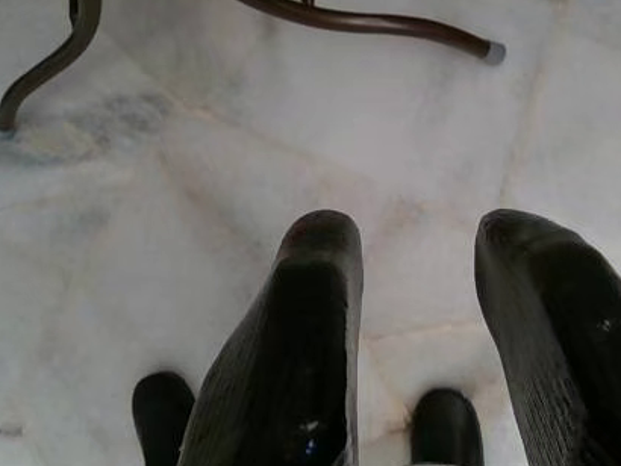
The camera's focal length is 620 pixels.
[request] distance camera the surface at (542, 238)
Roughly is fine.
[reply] I'd estimate 8 centimeters.
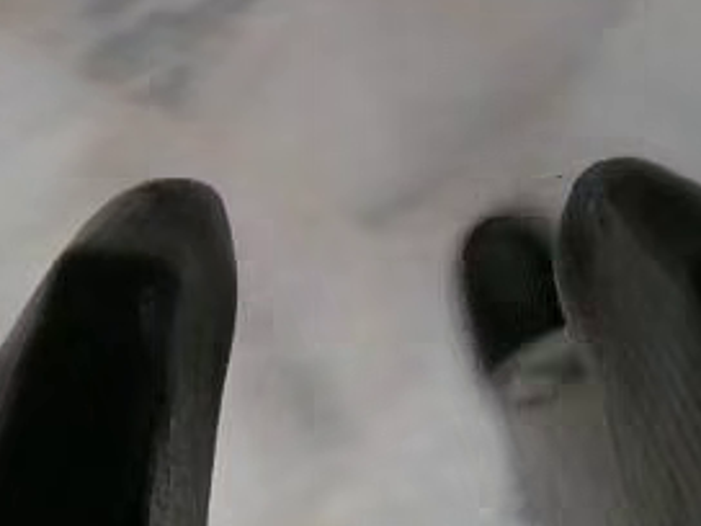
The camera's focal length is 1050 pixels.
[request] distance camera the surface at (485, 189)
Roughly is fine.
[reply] I'd estimate 62 centimeters.
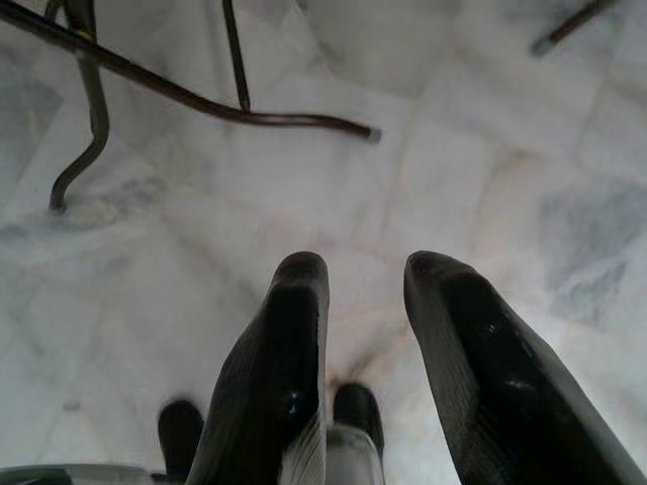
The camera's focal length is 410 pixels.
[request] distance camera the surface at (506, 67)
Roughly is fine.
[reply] I'd estimate 75 centimeters.
